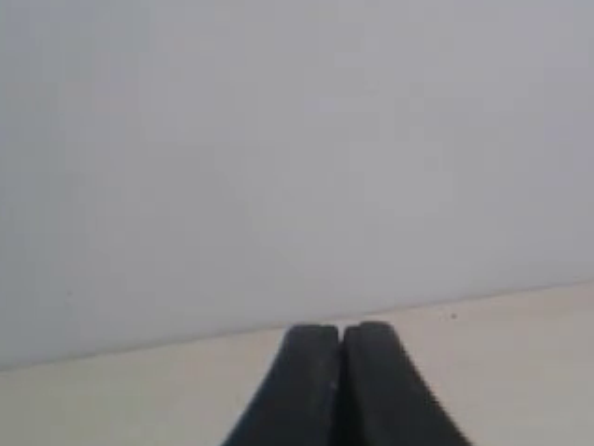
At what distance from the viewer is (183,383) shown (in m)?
0.706

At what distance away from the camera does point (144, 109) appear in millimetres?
684

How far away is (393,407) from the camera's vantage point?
0.309 feet

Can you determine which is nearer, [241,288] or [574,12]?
[574,12]

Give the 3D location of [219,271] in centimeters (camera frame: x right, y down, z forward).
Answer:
(-6.1, 3.8, 73.4)

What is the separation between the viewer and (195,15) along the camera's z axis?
2.127ft

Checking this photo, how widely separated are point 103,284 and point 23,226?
0.078 m

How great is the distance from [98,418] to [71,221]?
0.153m

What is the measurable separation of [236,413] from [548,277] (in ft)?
0.826

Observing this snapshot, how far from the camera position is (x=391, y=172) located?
0.678 metres

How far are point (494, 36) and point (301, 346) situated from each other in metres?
0.551

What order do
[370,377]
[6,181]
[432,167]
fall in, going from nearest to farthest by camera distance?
[370,377] < [432,167] < [6,181]

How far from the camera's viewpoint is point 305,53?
649mm

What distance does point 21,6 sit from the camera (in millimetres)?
664

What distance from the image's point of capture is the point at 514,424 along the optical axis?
1.830 ft

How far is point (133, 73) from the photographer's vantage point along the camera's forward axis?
67.4 cm

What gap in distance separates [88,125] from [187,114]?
0.077m

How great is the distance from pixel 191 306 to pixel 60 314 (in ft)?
0.361

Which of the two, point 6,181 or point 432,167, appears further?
point 6,181

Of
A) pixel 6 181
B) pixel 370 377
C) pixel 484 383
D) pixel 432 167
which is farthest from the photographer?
pixel 6 181

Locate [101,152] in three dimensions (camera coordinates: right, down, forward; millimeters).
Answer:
(-148, -54, 705)

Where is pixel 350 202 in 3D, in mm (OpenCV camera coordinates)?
(40, -15, 692)

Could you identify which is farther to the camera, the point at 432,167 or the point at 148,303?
the point at 148,303
